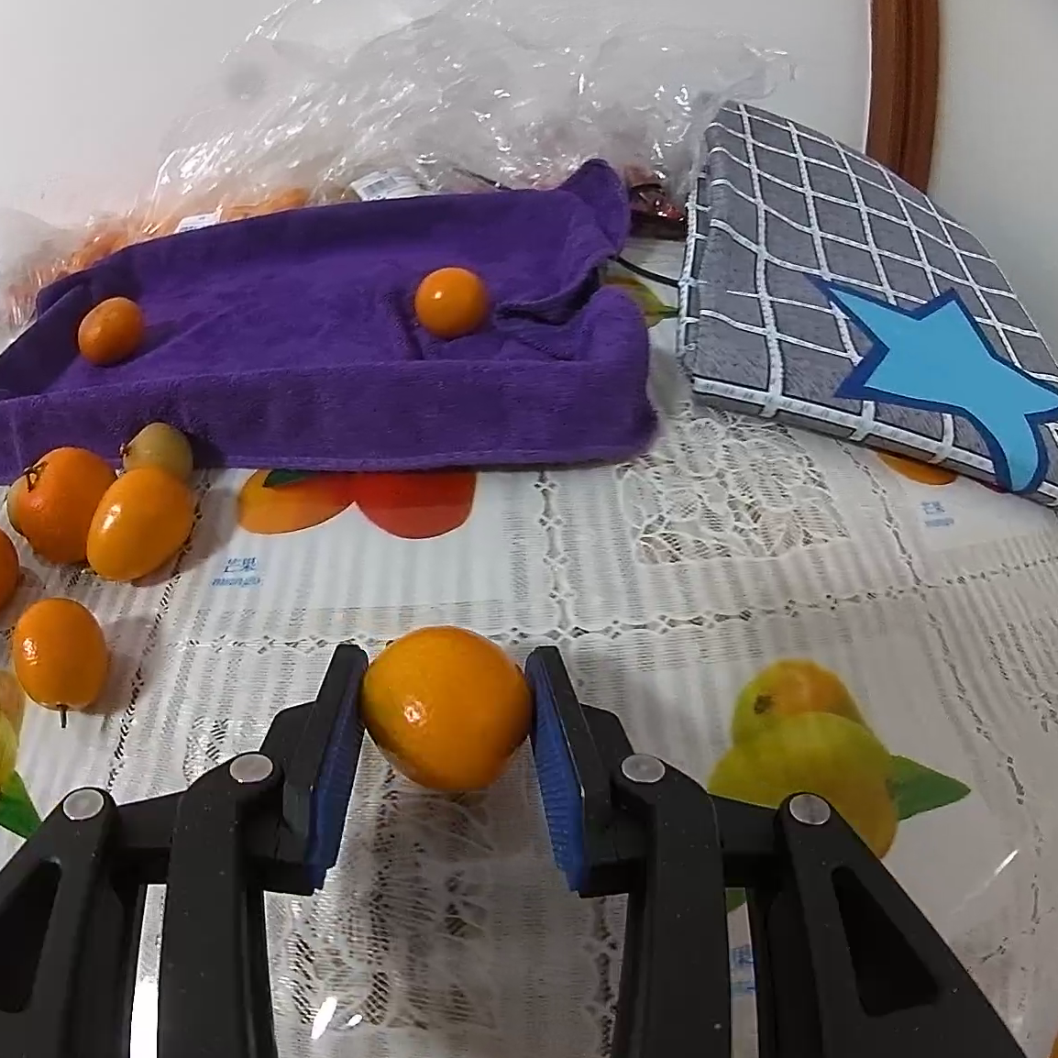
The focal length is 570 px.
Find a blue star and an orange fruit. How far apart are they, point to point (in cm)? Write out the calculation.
Blue star: pixel (901, 368), depth: about 17.8 cm
Orange fruit: pixel (443, 699), depth: about 9.9 cm
Difference across the image: about 21.9 cm
Depth difference = 17.8 - 9.9 = 7.9 cm
Total distance = sqrt(difference across the image^2 + depth difference^2) = sqrt(21.9^2 + 7.9^2) = 23.3 cm
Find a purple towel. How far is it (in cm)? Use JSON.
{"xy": [285, 347], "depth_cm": 25.6}
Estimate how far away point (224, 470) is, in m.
0.20
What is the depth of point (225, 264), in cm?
34.0
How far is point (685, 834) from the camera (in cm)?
6.2
